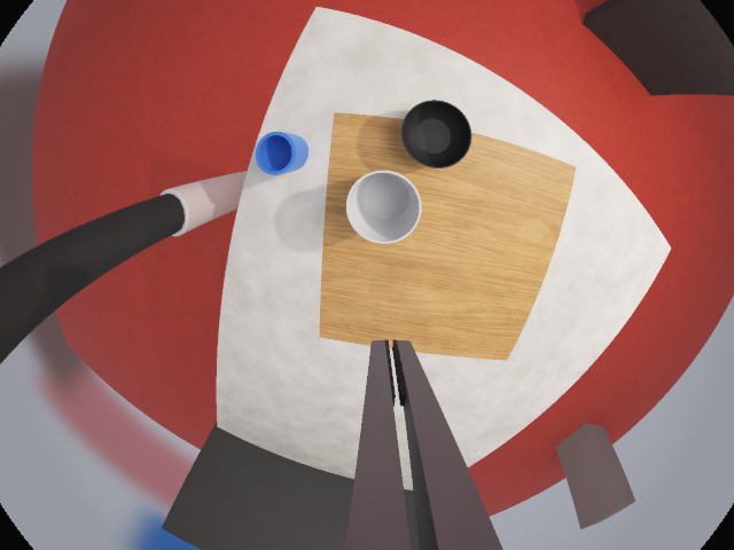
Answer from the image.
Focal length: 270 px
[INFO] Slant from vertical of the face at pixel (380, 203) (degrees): 90
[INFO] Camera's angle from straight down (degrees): 26
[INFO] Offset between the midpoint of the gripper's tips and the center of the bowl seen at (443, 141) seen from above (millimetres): 109
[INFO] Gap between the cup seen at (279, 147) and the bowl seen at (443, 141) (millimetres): 129
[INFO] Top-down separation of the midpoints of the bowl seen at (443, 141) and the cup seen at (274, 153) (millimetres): 202
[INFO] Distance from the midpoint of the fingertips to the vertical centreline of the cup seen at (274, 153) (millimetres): 169
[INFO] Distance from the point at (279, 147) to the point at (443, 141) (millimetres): 230
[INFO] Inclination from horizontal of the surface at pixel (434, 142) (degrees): 0
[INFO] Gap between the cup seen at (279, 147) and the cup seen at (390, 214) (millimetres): 84
